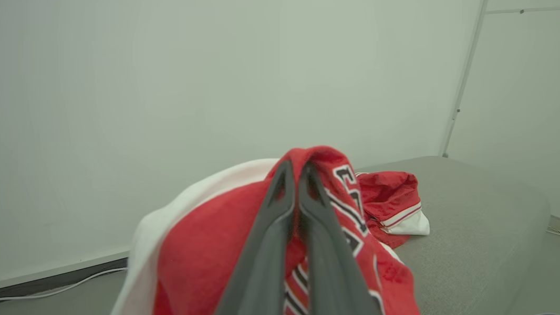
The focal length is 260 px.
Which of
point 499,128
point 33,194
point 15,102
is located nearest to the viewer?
point 15,102

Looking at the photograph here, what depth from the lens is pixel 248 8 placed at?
2.392ft

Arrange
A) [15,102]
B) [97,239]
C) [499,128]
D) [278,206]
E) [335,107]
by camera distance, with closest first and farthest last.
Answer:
[278,206], [15,102], [97,239], [335,107], [499,128]

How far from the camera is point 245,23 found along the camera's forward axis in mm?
739

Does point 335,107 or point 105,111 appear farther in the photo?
point 335,107

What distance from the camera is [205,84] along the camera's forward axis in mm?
741

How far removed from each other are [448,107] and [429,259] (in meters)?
1.478

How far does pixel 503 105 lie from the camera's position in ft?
4.102

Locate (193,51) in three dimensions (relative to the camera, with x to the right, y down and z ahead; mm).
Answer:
(-231, -286, 692)

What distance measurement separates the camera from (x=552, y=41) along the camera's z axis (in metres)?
1.023

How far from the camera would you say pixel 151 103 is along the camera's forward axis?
0.683 meters

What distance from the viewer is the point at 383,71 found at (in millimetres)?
1148

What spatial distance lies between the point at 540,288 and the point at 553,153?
0.664 m

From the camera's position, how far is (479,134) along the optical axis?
134.1cm

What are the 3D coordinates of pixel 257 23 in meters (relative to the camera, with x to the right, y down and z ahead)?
(-0.064, -0.400, 0.758)

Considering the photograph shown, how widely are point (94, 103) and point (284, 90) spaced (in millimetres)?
549

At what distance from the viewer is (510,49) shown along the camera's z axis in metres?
1.164

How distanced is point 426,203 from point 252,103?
0.587 meters

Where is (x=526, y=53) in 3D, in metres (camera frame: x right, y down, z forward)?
(1.153, -0.487, 1.113)

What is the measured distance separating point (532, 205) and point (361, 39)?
804 mm

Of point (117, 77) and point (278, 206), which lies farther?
point (117, 77)

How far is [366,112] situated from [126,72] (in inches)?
37.75

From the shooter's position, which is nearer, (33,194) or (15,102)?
(15,102)
